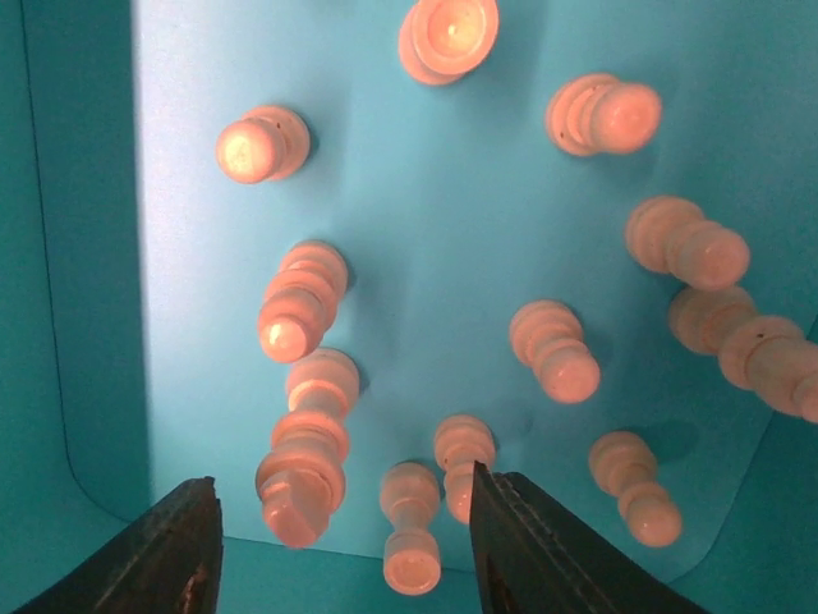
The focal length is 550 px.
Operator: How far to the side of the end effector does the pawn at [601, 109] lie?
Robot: That's 4.0 centimetres right.
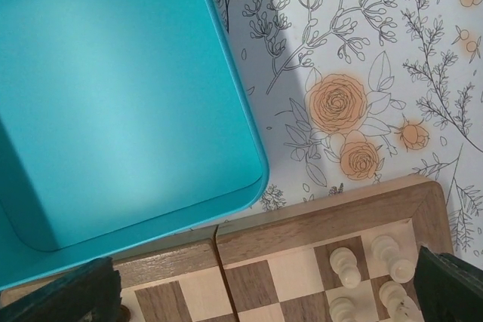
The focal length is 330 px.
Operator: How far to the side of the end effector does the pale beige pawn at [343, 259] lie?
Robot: That's 4.2 centimetres right.
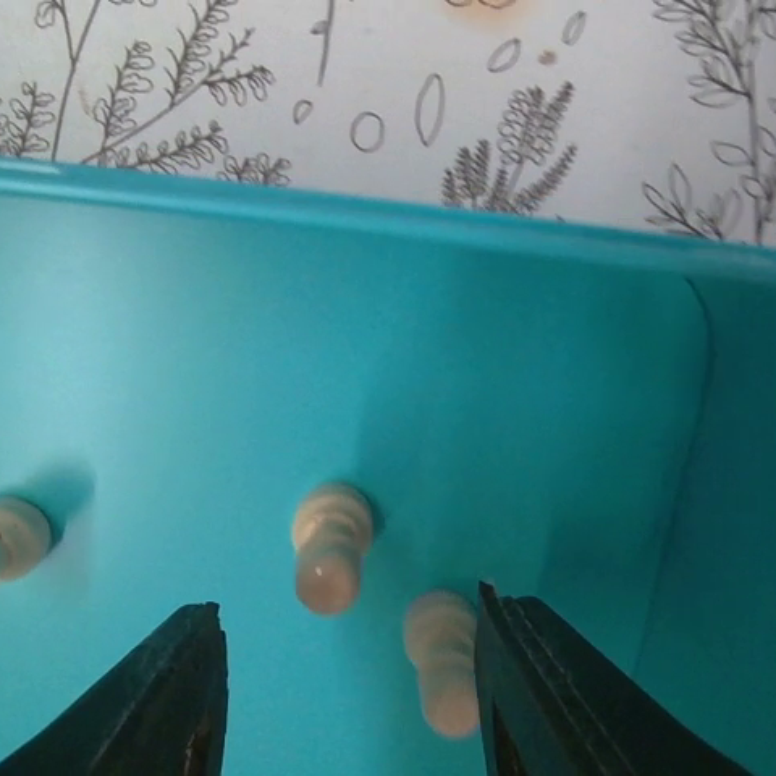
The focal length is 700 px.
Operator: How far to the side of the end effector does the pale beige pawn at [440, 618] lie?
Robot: That's 1.4 centimetres right.
